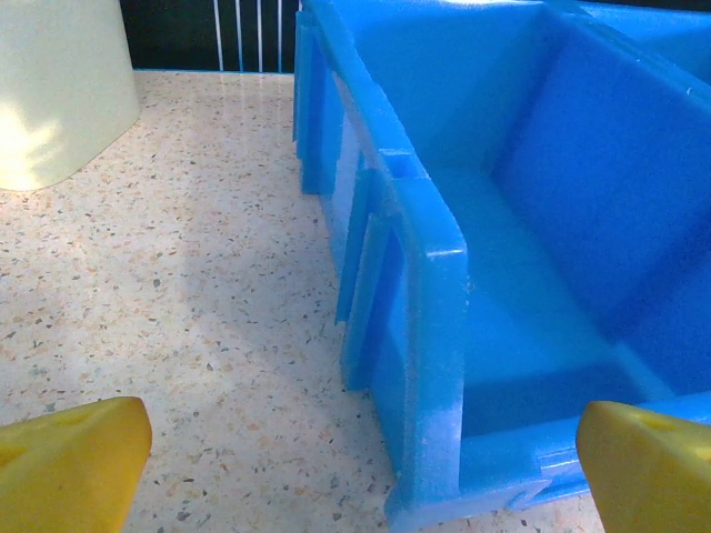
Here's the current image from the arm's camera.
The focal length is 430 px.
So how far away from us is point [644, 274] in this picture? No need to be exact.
8 in
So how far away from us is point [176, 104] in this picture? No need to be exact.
13 in
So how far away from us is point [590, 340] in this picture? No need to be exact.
9 in
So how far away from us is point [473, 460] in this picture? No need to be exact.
5 in
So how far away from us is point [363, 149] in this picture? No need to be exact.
5 in
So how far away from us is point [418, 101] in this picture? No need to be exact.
11 in
